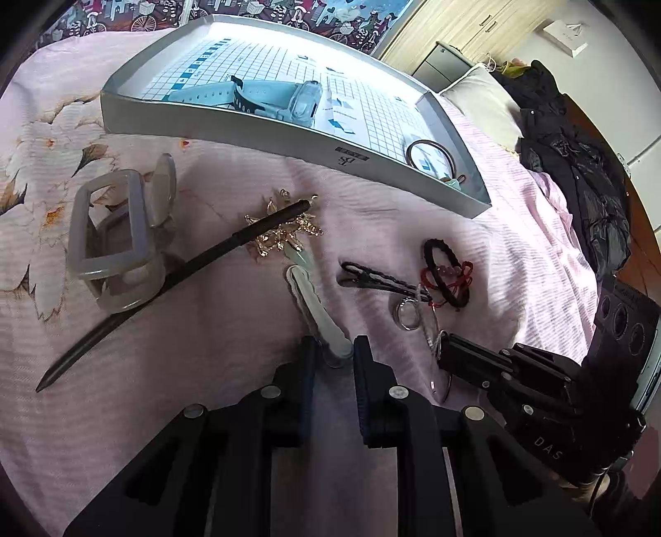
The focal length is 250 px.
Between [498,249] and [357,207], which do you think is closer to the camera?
[357,207]

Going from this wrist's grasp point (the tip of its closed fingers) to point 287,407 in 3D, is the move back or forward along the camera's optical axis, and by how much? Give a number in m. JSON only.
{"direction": "back", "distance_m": 0.057}

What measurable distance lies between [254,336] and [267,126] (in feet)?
0.388

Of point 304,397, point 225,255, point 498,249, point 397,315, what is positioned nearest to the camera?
point 304,397

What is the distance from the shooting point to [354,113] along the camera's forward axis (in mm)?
214

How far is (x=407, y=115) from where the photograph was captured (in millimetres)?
274

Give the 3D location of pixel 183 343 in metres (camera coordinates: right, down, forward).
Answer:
(-0.060, 0.026, 0.087)

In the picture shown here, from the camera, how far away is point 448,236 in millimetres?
199

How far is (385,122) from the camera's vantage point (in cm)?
23.3

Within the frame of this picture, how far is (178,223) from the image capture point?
10.7 centimetres

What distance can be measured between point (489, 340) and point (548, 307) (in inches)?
7.39

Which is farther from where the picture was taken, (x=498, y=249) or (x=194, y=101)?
(x=498, y=249)

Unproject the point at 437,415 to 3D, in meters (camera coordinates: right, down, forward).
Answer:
(0.035, 0.045, 0.070)

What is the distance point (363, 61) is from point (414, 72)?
1.013 meters

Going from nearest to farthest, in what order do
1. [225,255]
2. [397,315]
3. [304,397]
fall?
[304,397] < [225,255] < [397,315]

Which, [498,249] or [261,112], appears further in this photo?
[498,249]

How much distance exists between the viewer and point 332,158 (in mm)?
156

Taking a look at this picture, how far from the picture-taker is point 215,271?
0.349 feet

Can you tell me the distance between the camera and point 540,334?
223 mm

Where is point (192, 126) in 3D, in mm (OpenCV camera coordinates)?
(-86, -94, 118)

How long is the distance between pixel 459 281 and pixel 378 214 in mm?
82

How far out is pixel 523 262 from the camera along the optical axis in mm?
251

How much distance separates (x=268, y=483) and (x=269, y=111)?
176mm

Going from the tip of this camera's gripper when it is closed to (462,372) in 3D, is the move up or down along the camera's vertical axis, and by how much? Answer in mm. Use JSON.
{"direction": "down", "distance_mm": 21}

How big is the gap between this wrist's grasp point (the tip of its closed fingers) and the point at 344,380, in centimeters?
2.2

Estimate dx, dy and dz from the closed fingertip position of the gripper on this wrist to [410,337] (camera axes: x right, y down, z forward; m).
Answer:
(0.045, -0.001, 0.009)
